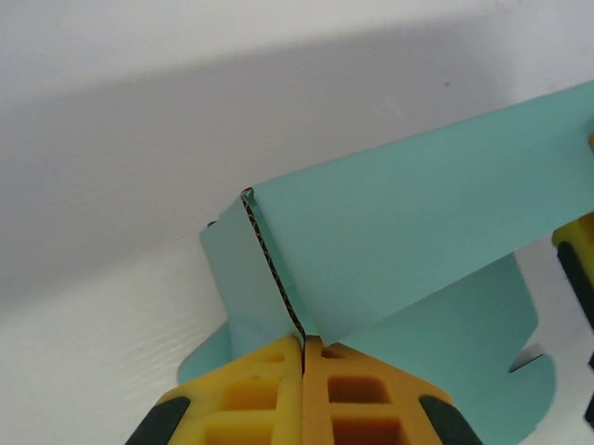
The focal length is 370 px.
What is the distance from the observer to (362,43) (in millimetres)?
216

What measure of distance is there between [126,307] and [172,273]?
24 mm

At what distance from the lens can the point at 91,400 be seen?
152 mm

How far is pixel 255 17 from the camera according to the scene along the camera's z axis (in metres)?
0.194

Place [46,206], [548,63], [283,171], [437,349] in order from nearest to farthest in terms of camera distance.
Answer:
[46,206]
[283,171]
[437,349]
[548,63]

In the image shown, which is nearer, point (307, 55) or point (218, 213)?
point (218, 213)

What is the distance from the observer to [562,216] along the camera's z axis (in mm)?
112

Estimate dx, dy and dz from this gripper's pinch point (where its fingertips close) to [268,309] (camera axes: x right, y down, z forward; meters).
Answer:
(-0.009, -0.009, 0.014)

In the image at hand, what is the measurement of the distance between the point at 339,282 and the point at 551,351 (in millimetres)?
235

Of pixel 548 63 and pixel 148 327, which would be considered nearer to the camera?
pixel 148 327

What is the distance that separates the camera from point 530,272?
0.243 metres

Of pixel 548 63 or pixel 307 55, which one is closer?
pixel 307 55

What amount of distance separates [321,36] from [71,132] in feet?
0.459

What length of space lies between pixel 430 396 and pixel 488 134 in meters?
0.084

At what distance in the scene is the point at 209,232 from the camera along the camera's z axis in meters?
0.167

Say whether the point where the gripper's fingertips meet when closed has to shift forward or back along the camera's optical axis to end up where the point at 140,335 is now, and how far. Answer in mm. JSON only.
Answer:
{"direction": "forward", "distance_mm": 68}

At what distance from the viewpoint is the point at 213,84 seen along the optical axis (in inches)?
7.20

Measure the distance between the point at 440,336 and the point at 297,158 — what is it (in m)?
0.135

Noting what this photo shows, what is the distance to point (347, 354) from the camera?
79 mm

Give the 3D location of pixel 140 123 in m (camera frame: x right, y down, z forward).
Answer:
(-0.072, -0.046, 0.170)

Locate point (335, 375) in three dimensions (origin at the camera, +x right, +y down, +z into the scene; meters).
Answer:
(0.008, 0.030, 0.071)

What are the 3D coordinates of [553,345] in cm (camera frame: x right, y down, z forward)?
(17.5, 8.3, 24.3)

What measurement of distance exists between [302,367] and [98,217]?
0.417ft

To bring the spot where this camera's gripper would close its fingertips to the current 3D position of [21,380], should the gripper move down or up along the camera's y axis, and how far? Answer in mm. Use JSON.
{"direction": "down", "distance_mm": 29}

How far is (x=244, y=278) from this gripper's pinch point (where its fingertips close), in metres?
0.041

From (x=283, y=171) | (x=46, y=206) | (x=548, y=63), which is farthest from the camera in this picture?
(x=548, y=63)

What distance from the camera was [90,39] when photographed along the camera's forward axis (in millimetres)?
166
